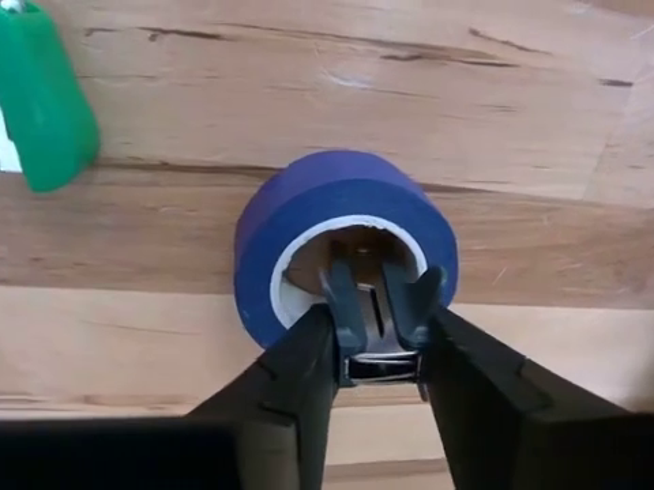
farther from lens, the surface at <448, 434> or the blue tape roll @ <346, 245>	blue tape roll @ <346, 245>
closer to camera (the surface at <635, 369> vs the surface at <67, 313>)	surface at <67, 313>
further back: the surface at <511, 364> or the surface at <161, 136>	surface at <161, 136>
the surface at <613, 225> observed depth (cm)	15.3
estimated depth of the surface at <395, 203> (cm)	10.9
